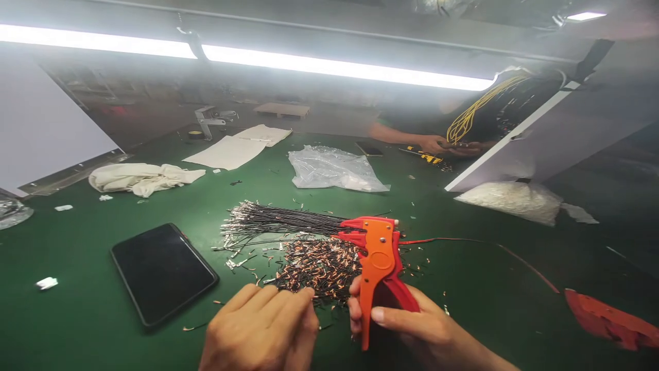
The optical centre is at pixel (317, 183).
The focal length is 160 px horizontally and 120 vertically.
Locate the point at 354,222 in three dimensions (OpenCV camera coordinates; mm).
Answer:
(49, 68, 215)

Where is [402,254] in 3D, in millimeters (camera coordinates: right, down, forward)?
(152, 168, 292)

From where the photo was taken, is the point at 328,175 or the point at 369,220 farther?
the point at 328,175

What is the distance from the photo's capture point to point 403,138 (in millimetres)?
712

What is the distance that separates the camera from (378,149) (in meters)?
0.715

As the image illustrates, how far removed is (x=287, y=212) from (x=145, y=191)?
1.021 ft

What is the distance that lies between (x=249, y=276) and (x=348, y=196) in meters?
0.291

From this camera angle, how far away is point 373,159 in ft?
2.062

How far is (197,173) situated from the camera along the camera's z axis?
427 millimetres

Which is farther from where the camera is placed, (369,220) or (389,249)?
(369,220)

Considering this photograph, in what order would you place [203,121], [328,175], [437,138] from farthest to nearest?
[437,138]
[203,121]
[328,175]

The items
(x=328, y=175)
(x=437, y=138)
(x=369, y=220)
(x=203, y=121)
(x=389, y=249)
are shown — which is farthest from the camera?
(x=437, y=138)

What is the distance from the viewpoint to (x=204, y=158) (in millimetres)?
505

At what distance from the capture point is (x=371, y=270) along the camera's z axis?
185mm

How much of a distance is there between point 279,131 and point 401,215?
0.650m

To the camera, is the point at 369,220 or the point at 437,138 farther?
the point at 437,138

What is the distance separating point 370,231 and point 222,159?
50.4 cm

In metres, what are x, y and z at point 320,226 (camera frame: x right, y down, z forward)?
(0.004, 0.111, 0.323)

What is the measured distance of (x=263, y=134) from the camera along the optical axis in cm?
70.2

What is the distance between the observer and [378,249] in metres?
0.190

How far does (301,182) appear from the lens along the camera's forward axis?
1.391 feet

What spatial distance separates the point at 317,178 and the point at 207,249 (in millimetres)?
290

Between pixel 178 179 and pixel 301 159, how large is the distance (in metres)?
0.302
